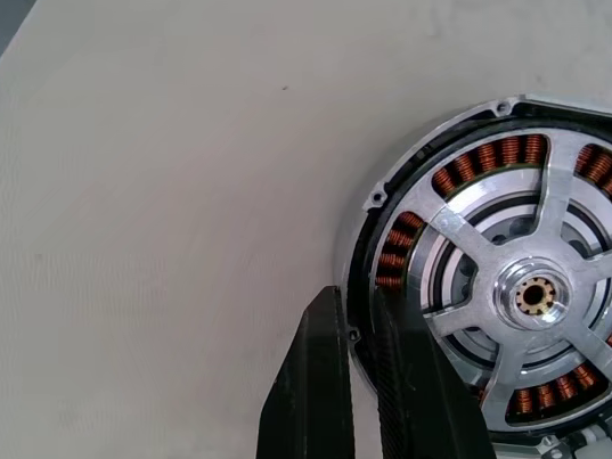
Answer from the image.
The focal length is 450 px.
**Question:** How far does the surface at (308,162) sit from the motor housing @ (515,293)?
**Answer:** 62 mm

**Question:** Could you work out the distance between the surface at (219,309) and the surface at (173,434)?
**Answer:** 37 mm

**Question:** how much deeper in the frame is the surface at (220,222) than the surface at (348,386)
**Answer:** 51 mm

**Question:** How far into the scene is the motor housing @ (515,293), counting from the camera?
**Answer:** 99 mm

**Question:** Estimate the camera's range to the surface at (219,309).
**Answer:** 122 mm

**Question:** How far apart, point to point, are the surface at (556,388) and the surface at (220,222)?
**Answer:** 93 mm

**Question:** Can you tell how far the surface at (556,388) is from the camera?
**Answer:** 106 mm

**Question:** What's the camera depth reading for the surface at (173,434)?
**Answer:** 121 mm

